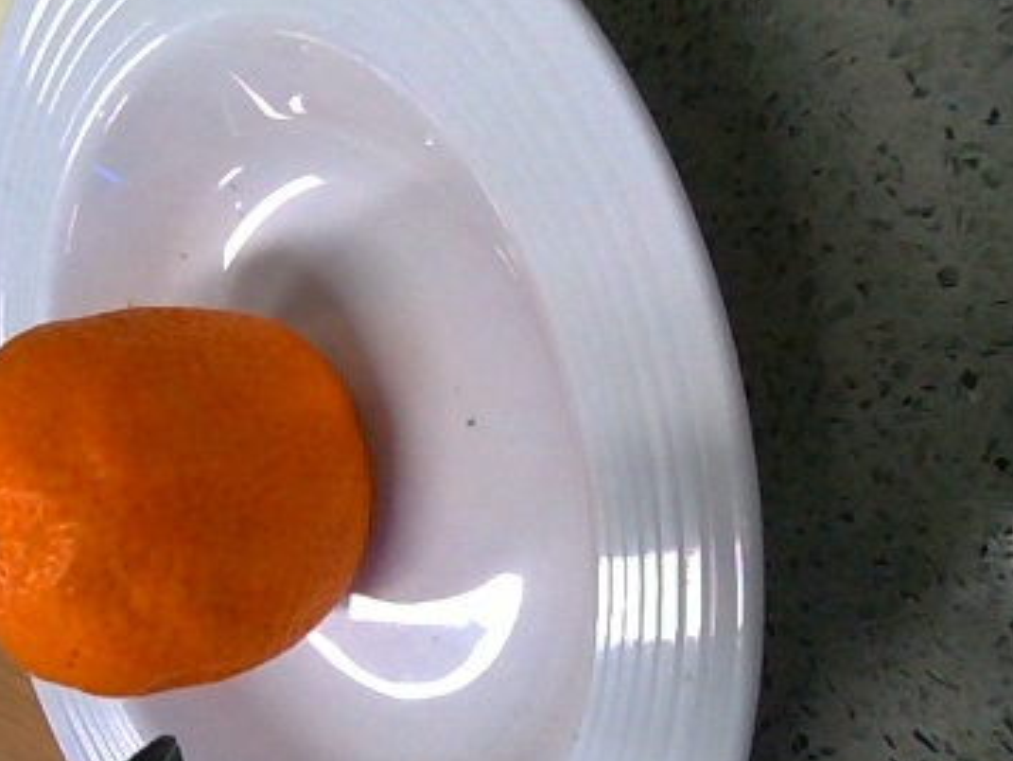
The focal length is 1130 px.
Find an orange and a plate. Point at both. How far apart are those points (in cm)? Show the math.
Orange: pixel (154, 478), depth ≈ 17.5 cm
Plate: pixel (299, 89), depth ≈ 18.8 cm
Difference across the image ≈ 6.8 cm
Depth difference = 18.8 − 17.5 = 1.3 cm
Distance = √(difference across the image² + depth difference²) = √(6.8² + 1.3²) = 6.9 cm
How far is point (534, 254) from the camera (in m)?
0.148
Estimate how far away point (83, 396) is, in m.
0.175
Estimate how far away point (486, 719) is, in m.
0.206
